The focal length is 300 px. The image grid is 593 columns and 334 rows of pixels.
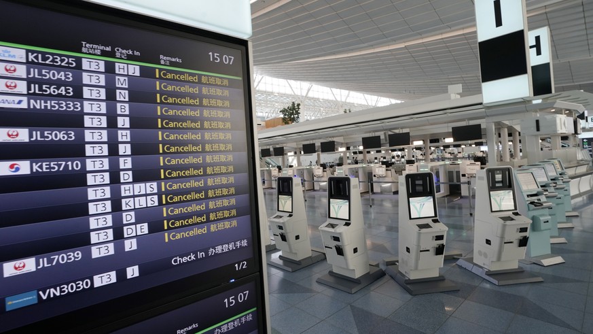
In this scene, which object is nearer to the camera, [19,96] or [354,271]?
[19,96]

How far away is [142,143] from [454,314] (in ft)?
13.3

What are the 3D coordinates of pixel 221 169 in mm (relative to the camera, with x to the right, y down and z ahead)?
(-312, 11, 1236)

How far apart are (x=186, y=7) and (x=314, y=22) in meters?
14.4

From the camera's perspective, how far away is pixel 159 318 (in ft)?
3.38

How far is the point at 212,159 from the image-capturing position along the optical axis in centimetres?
121

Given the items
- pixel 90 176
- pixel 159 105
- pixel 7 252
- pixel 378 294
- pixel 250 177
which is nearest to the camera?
pixel 7 252

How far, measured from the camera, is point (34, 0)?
33.2 inches

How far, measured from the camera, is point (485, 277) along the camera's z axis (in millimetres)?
4633

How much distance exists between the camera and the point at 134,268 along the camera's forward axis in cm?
100

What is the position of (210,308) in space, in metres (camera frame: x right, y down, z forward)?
(-0.33, 0.54, 1.15)

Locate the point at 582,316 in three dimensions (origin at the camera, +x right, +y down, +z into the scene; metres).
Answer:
(3.31, 1.73, 3.46)

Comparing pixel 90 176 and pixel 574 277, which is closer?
pixel 90 176

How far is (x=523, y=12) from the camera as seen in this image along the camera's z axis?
509cm

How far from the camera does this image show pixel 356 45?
16984mm

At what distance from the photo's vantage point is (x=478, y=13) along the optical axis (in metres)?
5.67

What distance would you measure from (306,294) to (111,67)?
4.22 m

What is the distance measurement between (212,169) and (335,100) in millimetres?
50217

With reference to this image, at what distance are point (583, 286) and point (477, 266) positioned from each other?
4.15 feet

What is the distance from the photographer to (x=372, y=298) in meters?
4.20

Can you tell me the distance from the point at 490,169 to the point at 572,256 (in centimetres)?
241

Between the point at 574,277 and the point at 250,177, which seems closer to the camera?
the point at 250,177

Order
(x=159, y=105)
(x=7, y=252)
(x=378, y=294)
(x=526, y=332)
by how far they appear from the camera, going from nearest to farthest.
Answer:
(x=7, y=252), (x=159, y=105), (x=526, y=332), (x=378, y=294)
